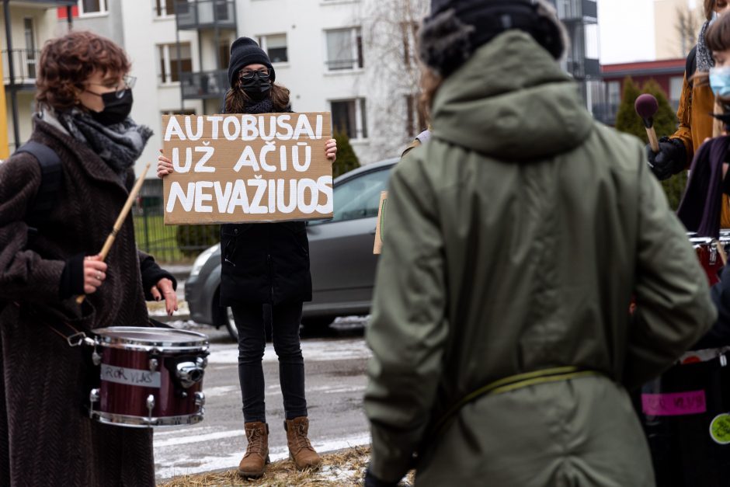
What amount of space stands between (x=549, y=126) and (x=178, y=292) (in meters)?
15.1

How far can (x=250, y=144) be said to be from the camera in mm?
5781

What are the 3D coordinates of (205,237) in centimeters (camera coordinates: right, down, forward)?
(-299, -12, 2014)

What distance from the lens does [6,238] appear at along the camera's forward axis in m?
3.56

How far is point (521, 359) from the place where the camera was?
7.76ft

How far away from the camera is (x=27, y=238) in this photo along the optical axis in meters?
3.58

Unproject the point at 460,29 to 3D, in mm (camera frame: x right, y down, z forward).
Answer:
(213, -476, 2385)

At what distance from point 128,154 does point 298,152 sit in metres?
2.10

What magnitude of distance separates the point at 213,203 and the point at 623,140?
3.47m

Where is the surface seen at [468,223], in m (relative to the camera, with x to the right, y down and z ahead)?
(0.22, -0.04, 2.31)

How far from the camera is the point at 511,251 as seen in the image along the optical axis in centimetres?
234

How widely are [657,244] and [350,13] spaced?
4619cm

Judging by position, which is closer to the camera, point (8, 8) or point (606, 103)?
point (8, 8)

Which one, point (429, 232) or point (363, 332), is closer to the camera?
point (429, 232)

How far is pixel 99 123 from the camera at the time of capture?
3729mm

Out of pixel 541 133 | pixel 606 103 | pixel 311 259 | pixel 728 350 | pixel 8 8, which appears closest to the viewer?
pixel 541 133

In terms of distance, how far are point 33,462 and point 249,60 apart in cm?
263

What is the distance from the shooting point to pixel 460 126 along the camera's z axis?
2342 mm

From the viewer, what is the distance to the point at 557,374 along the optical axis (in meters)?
2.37

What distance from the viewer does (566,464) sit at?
2316 millimetres

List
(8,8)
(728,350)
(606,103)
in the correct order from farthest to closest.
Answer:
(606,103), (8,8), (728,350)

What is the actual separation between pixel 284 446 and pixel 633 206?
4.60 meters

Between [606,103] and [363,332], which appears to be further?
[606,103]
